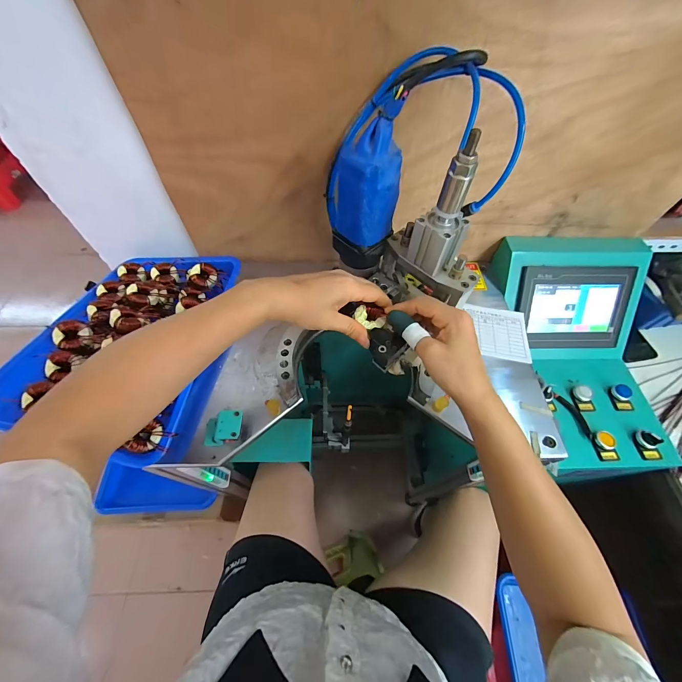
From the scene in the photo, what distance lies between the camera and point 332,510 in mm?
1191

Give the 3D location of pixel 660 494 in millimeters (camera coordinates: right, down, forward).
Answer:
(822, 396, 771)

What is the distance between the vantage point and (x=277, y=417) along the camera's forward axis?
40.4cm

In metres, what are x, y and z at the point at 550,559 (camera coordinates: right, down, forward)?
(0.187, 0.195, 0.268)

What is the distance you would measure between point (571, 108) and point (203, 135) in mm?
472

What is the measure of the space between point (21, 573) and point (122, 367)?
0.135 metres

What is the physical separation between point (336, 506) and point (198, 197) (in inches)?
45.62

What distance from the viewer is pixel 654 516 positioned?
2.608ft

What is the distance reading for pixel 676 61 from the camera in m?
0.336

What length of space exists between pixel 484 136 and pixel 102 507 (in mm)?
976

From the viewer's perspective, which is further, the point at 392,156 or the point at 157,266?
the point at 157,266

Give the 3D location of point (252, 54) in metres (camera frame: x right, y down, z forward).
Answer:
(-0.095, -0.308, 0.321)

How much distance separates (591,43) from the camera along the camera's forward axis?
1.049ft

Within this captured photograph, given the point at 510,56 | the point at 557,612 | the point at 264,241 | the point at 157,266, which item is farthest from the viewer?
the point at 264,241

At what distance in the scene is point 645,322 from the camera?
64.2 centimetres

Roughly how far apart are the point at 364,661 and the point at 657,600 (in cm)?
106.9

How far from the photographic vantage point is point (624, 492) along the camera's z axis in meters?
0.850

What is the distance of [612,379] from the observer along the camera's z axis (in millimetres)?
555

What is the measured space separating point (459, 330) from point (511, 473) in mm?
142

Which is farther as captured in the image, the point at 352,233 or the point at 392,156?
the point at 352,233

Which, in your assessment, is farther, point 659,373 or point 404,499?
point 404,499

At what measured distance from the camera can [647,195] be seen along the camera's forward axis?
475 mm

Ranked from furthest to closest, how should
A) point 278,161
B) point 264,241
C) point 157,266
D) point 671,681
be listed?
point 671,681 → point 264,241 → point 157,266 → point 278,161
